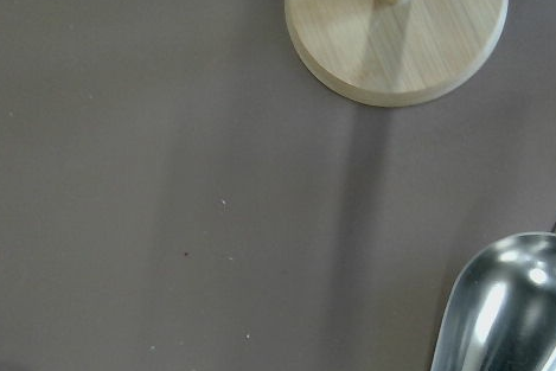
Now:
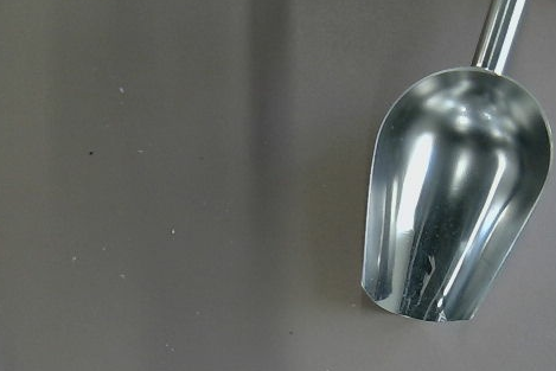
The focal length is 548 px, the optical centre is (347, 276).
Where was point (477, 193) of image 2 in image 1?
[544, 343]
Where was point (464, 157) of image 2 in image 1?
[536, 307]
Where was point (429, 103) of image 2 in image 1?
[507, 255]
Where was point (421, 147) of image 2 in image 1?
[495, 292]
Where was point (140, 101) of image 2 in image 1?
[239, 212]
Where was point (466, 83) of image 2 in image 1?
[545, 243]
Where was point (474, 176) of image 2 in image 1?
[544, 326]
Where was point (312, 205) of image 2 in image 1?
[381, 329]
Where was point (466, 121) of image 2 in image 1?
[541, 275]
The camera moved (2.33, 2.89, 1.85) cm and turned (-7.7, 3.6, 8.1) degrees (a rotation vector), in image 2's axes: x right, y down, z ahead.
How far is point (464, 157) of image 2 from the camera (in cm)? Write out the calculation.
Match in image 1: (536, 307)
Lens distortion: small
Corrected for the turn = (536, 307) rotated by (7.7, -3.6, -8.1) degrees = (496, 209)
Parallax in y = 209 - 157 = 52 px
Pixels from centre = 209 - 276 = -67 px
Depth = (focal length * move down - pixels from centre * move ahead) / parallax = (548 * 2.89 - (-67) * 1.85) / 52 = (1583.72 - (-123.95)) / 52 = 1707.67 / 52 = 32.8 cm
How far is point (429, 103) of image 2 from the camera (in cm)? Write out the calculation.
Match in image 1: (507, 255)
Lens distortion: small
Corrected for the turn = (507, 255) rotated by (7.7, -3.6, -8.1) degrees = (463, 161)
Parallax in y = 161 - 103 = 58 px
Pixels from centre = 161 - 276 = -115 px
Depth = (focal length * move down - pixels from centre * move ahead) / parallax = (548 * 2.89 - (-115) * 1.85) / 58 = (1583.72 - (-212.75)) / 58 = 1796.47 / 58 = 31.0 cm
